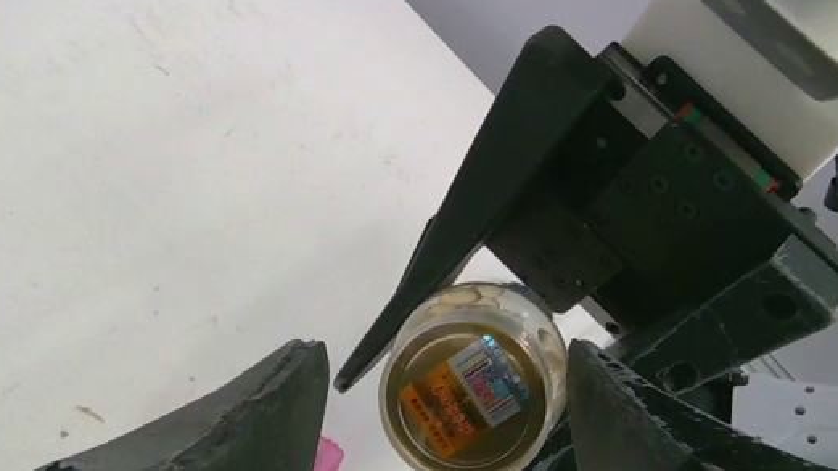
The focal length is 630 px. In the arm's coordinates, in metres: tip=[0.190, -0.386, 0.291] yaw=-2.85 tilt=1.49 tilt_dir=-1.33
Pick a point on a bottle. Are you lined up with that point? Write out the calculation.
Bottle: pixel (472, 389)
Where the gripper would land if lowered straight down: (443, 352)
Gap right in the image: about 0.004 m
Gap up in the image: about -0.011 m
Image right, in the arm's axes = (cos(yaw), sin(yaw)) = (cos(-2.85), sin(-2.85)) = (-0.958, -0.287)
Image up, in the arm's axes = (-sin(yaw), cos(yaw)) = (0.287, -0.958)
Move = gap right * image right + gap up * image up = 0.004 * (-0.958, -0.287) + (-0.011) * (0.287, -0.958) = (-0.007, 0.009) m
New position = tip + move = (0.190, -0.386) + (-0.007, 0.009) = (0.183, -0.377) m
Length of the move = sqrt((-0.007)^2 + 0.009^2) = 0.011 m
Lined up (within 0.02 m)? 0.011 < 0.02, so yes
